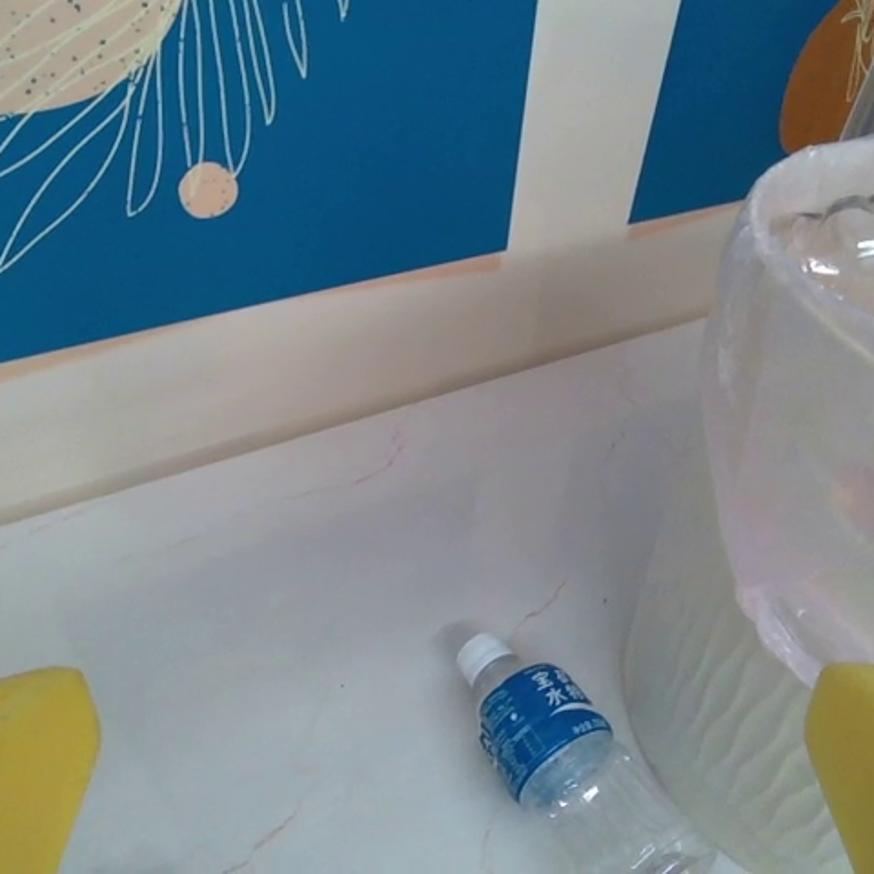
Aiming the tool tip at the bottle at (561,763) without moving forward requires 5.7 centimeters right and 22.5 centimeters down.
Along the gripper's pointing direction, the bottle at (561,763) lies ahead of the fingertips by 17.8 centimeters.
